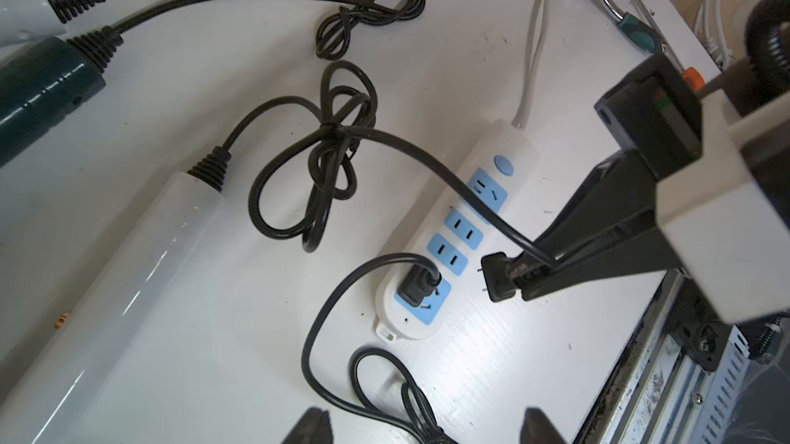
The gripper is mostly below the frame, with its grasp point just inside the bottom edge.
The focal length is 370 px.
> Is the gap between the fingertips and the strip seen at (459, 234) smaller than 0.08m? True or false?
False
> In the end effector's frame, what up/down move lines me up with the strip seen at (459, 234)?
Down by 0.050m
